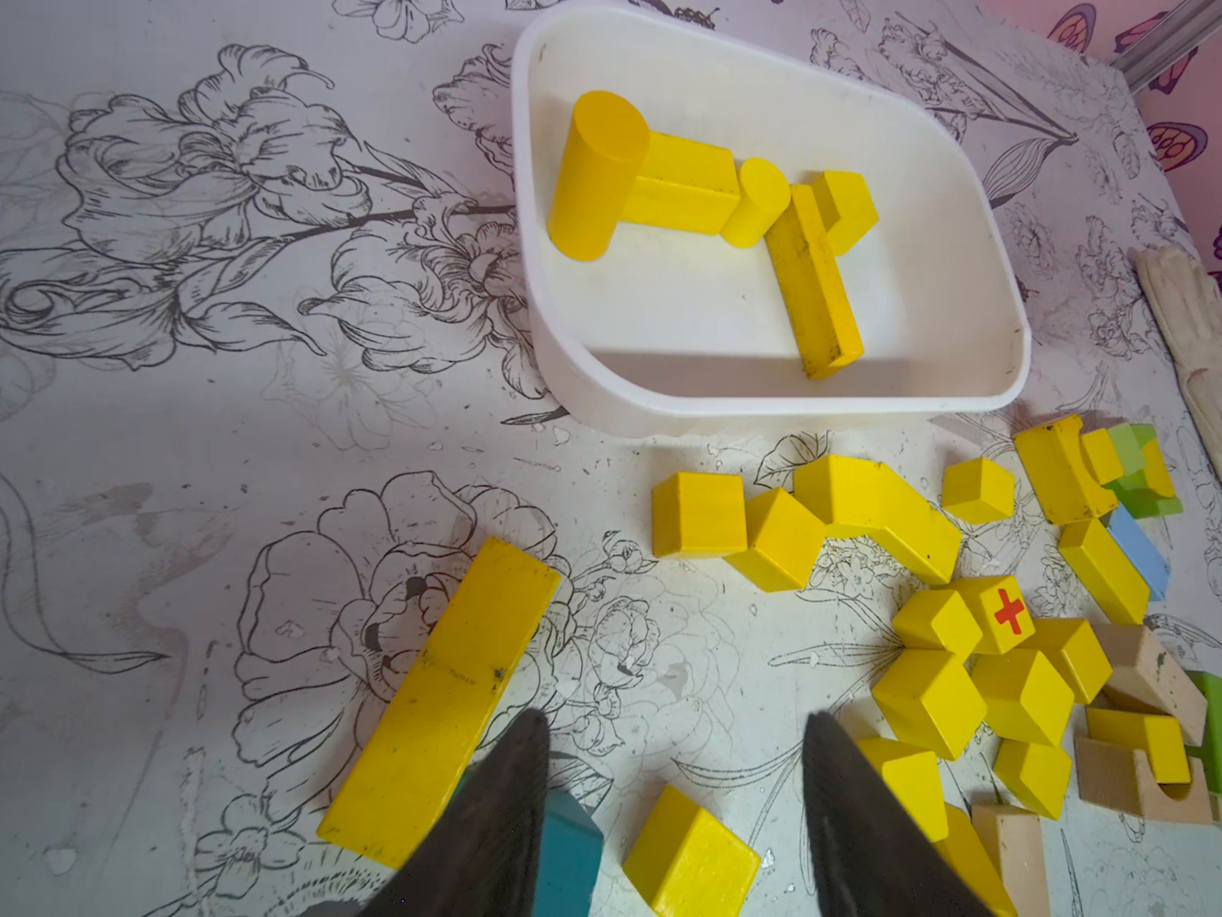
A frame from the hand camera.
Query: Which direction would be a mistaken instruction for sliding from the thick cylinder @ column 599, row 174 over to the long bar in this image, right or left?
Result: left
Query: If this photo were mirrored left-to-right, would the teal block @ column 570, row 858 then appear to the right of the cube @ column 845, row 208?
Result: yes
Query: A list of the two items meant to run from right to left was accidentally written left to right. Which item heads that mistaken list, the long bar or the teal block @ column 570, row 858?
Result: the teal block
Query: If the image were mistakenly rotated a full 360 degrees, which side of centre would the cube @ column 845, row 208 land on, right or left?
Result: right
